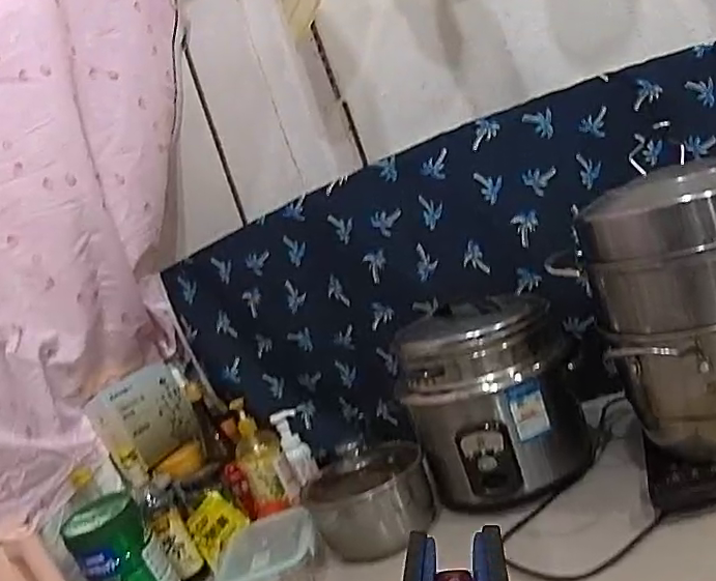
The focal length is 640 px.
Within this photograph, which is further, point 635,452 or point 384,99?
point 384,99

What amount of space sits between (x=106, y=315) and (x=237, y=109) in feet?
1.597

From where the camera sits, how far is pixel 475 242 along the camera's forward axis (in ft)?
3.448

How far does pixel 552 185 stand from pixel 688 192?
40.8 centimetres

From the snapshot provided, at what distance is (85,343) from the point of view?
43.04 inches

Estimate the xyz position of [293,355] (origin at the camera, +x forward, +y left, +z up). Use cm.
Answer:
(125.3, 12.6, -12.5)

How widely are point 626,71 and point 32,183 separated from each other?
3.268ft

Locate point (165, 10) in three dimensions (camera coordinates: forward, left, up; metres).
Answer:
(1.245, 0.424, 0.605)

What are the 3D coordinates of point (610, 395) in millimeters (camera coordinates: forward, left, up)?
(1067, -447, -180)

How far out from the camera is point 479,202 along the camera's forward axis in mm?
1033

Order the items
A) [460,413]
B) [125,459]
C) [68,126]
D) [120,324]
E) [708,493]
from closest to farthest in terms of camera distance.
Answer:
[708,493] → [460,413] → [125,459] → [68,126] → [120,324]

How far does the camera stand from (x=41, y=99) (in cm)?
103.4

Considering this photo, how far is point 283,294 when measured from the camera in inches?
47.79

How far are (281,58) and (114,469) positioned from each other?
0.846 m

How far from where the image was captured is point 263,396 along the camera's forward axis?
4.243ft

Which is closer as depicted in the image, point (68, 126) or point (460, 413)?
point (460, 413)

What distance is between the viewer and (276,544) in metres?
0.857

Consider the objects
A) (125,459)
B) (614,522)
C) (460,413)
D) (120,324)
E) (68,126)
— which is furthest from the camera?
(120,324)

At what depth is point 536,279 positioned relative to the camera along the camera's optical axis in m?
1.028

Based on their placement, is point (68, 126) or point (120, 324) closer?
point (68, 126)

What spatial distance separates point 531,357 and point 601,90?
0.449 meters

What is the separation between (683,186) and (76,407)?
1025 millimetres

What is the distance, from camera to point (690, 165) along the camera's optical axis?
2.116 ft
